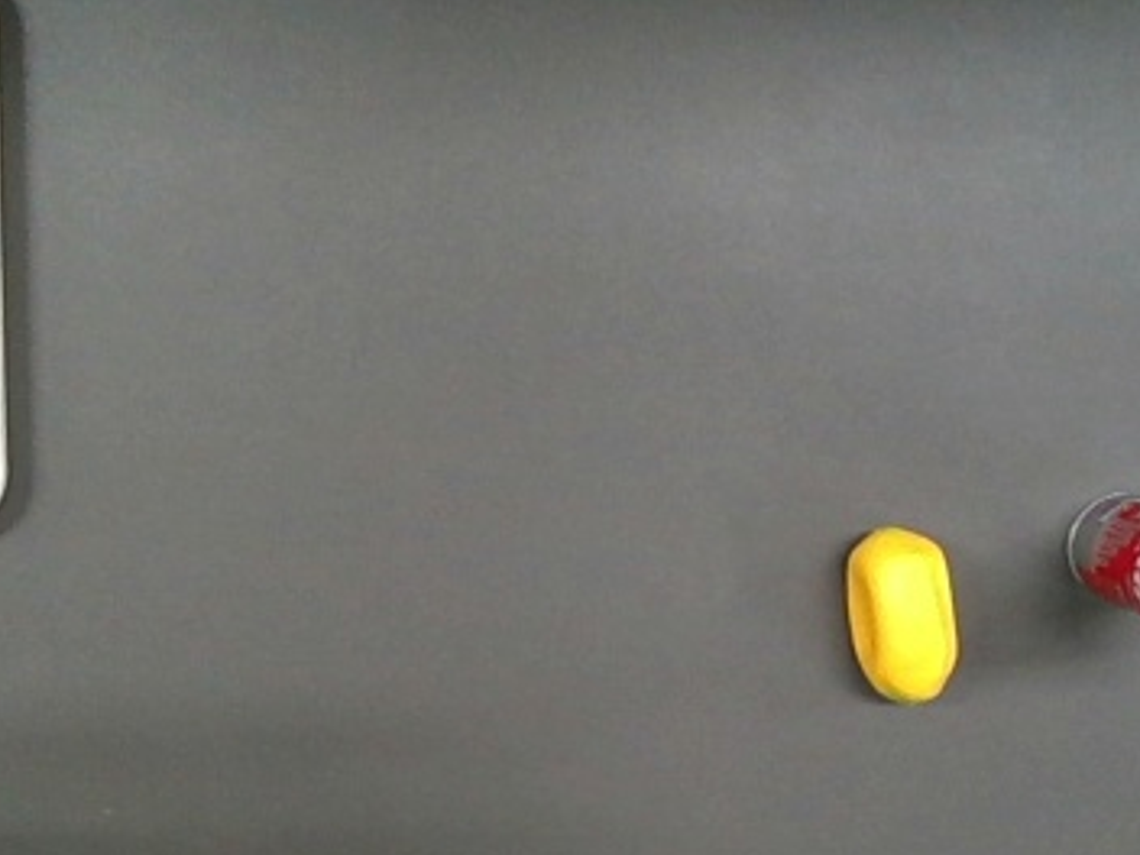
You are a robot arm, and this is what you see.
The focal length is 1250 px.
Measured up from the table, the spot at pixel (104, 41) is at 0 mm.
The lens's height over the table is 586 mm.
